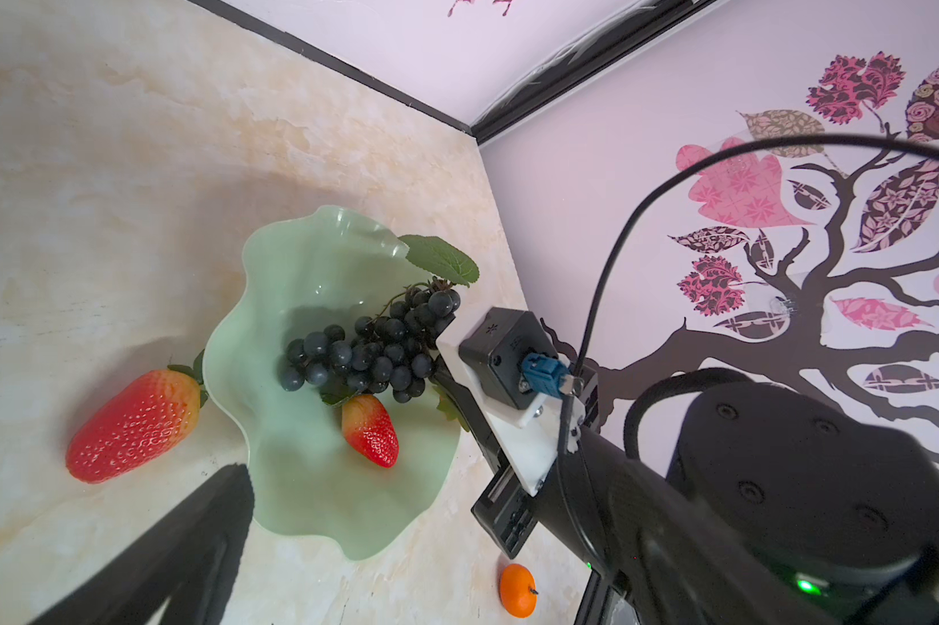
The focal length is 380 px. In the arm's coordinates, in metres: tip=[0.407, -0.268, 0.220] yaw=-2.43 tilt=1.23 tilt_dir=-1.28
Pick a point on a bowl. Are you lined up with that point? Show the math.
Bowl: at (301, 477)
Where the gripper would land if lowered straight down: (136, 514)
Offset right in the picture ≈ 0.086 m
Offset up in the picture ≈ 0.022 m
Picture right, in the arm's axes = (cos(yaw), sin(yaw)) = (cos(-2.43), sin(-2.43)) = (-0.757, -0.653)
Picture up, in the arm's axes = (-sin(yaw), cos(yaw)) = (0.653, -0.757)
Move = offset right × picture right + offset up × picture up = 0.086 × (-0.757, -0.653) + 0.022 × (0.653, -0.757) = (-0.051, -0.073) m
Goal = tip + move = (0.407, -0.268) + (-0.051, -0.073) = (0.356, -0.341) m
Distance to move = √((-0.051)² + (-0.073)²) = 0.089 m
Lined up (within 0.02 m)? 0.089 ≥ 0.02, so no
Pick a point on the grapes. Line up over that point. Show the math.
Grapes: at (373, 352)
Where the gripper would land if lowered straight down: (136, 514)
Offset right in the picture ≈ 0.113 m
Offset up in the picture ≈ 0.105 m
Picture right, in the arm's axes = (cos(yaw), sin(yaw)) = (cos(-2.43), sin(-2.43)) = (-0.757, -0.653)
Picture up, in the arm's axes = (-sin(yaw), cos(yaw)) = (0.653, -0.757)
Move = offset right × picture right + offset up × picture up = 0.113 × (-0.757, -0.653) + 0.105 × (0.653, -0.757) = (-0.017, -0.153) m
Goal = tip + move = (0.407, -0.268) + (-0.017, -0.153) = (0.390, -0.421) m
Distance to move = √((-0.017)² + (-0.153)²) = 0.154 m
Lined up before moving (within 0.02 m)? 0.154 ≥ 0.02, so no
